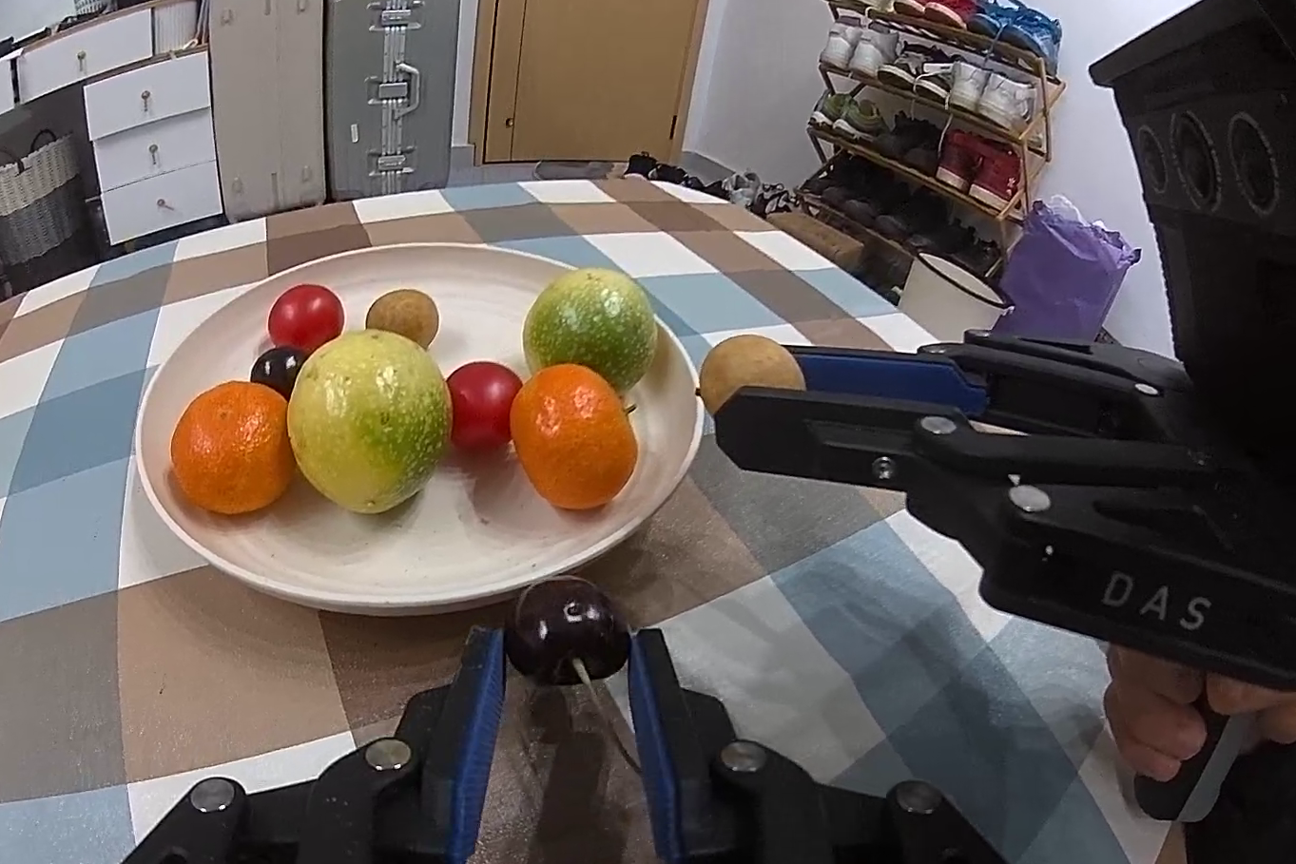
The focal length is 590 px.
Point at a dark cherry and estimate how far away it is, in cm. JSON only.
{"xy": [564, 634], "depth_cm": 12.9}
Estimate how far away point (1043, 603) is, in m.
0.10
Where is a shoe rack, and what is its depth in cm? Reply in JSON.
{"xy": [933, 97], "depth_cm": 112.8}
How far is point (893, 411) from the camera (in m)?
0.12
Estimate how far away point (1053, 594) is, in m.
0.10
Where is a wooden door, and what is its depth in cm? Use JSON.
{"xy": [590, 21], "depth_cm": 183.1}
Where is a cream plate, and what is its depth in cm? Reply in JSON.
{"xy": [412, 563], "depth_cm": 19.4}
